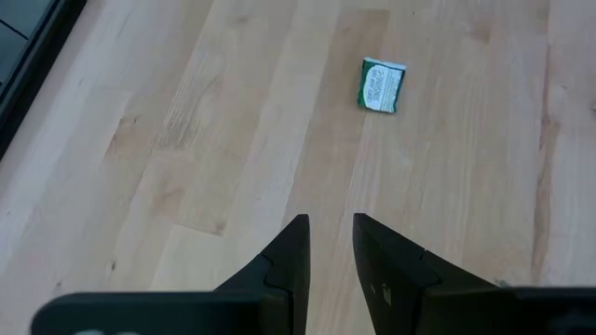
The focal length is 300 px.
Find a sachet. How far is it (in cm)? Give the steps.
Pixel: (382, 86)
Edges: (360, 81), (399, 90)
Size in pixels = √((399 - 360)² + (90 - 81)²) = 40 px
Physical size ≈ 3.5 cm
Depth = focal length · physical size / size in pixels = 300 · 3.5 / 40 = 26.2 cm
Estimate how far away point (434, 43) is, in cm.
27.7
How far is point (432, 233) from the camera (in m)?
0.229
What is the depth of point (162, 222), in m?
0.260
